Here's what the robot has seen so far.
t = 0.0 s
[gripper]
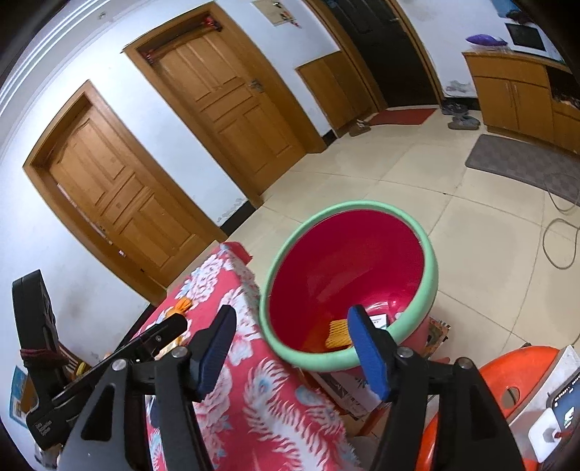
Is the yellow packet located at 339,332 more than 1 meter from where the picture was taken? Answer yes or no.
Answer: no
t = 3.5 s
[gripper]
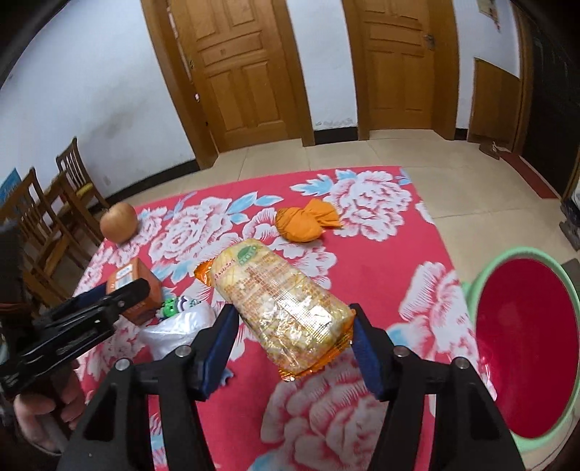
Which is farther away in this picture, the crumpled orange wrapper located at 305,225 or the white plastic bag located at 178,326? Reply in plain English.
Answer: It would be the crumpled orange wrapper.
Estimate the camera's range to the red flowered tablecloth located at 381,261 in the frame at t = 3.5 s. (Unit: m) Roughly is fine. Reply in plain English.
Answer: Depth: 0.2 meters.
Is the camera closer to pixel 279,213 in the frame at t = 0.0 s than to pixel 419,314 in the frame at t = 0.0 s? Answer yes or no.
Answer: no
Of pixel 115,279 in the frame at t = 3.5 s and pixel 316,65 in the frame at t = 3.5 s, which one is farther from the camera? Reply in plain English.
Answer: Pixel 316,65 in the frame at t = 3.5 s is further away.
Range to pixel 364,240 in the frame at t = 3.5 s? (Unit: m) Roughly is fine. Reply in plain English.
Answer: Pixel 364,240 in the frame at t = 3.5 s sits about 0.2 meters away.
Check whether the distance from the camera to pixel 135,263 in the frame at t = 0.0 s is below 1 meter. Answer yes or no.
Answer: no
